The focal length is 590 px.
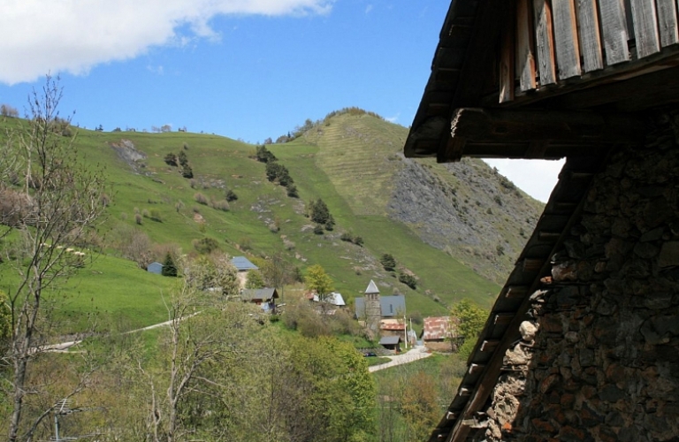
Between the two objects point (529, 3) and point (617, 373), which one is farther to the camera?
point (617, 373)

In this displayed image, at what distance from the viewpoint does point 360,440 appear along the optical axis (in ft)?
134

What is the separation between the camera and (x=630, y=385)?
3529 mm

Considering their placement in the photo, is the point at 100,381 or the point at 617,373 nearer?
the point at 617,373

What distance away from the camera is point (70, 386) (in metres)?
29.2

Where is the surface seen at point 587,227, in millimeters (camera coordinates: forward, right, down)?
(3904, 1629, 44)

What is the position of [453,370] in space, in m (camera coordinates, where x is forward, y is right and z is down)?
(55.59, 10.63, 14.02)

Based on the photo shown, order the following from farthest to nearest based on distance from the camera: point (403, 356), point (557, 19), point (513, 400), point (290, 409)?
point (403, 356) → point (290, 409) → point (513, 400) → point (557, 19)

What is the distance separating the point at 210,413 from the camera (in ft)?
97.1

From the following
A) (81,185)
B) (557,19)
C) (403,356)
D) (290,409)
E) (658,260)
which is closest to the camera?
(557,19)

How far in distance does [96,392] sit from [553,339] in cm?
2731

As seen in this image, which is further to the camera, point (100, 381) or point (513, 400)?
point (100, 381)

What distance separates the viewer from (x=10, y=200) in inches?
570

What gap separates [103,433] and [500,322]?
1515cm

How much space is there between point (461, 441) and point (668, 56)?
3748 millimetres

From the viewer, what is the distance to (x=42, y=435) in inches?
982

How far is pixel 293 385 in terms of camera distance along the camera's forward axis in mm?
40000

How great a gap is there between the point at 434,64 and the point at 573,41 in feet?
2.43

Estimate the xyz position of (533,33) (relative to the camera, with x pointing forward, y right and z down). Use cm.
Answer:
(294, 96, -93)

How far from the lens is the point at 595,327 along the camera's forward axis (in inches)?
150

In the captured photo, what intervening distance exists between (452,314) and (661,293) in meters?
71.7

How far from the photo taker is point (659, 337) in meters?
3.33

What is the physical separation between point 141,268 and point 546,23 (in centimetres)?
6754
